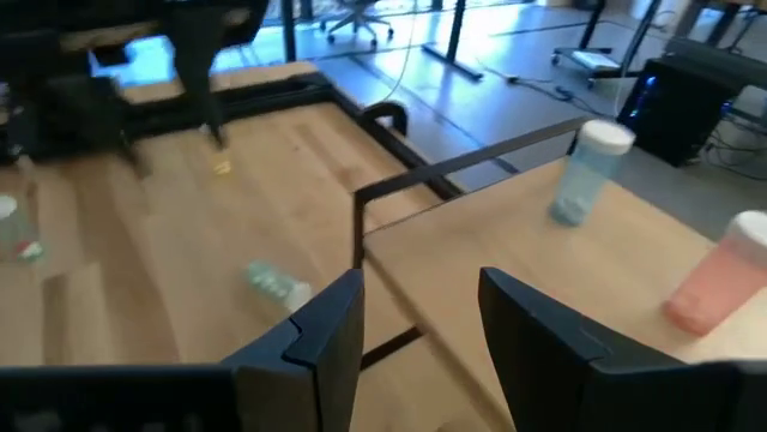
- If the robot exchanged the positions of the pink bottle @ 728,276 and the blue bottle @ 605,138, would the pink bottle @ 728,276 appear on the right or left of the blue bottle @ 605,138? Format: JSON
- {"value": "left"}
- If the items were listed from top to bottom as they appear in the image, would the pink bottle @ 728,276 come before the blue bottle @ 605,138? Format: JSON
- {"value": "no"}
- If the robot was trying to centre the blue bottle @ 605,138, did its aim overshoot to the right? Format: JSON
- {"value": "no"}
- Rotate this image 180 degrees: would the pink bottle @ 728,276 then appear higher than the blue bottle @ 605,138? Format: JSON
- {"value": "yes"}
